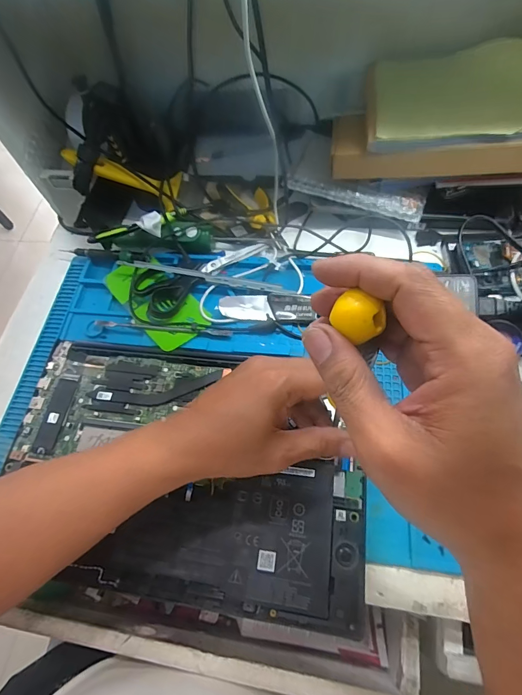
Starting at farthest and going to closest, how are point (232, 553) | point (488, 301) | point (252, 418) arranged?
point (488, 301), point (232, 553), point (252, 418)

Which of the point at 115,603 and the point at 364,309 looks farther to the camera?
the point at 115,603

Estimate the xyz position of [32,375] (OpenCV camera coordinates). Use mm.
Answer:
(-274, 33, 438)

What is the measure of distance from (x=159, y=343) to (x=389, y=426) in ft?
1.023

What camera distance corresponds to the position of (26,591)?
26.8 cm

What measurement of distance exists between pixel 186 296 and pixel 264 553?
284mm

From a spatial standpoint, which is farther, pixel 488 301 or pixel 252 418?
pixel 488 301

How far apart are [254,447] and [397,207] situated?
13.54 inches

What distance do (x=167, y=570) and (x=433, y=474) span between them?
26.2cm

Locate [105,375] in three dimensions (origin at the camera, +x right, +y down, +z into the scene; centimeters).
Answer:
(-17.2, 3.1, 40.5)

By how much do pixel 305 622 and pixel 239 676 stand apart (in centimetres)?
8.2

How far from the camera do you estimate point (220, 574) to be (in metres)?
0.305

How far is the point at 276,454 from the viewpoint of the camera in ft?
0.866

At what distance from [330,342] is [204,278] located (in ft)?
0.962

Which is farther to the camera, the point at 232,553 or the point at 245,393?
the point at 232,553

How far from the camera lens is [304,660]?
0.337 meters

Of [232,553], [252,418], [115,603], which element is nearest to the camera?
[252,418]

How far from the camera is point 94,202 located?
495 millimetres

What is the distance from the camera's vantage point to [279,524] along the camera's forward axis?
319mm

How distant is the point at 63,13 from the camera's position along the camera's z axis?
0.409 metres

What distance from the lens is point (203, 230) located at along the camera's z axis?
17.98 inches

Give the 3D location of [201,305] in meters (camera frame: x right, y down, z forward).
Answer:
(-0.071, -0.051, 0.437)

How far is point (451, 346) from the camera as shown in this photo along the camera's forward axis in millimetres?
145
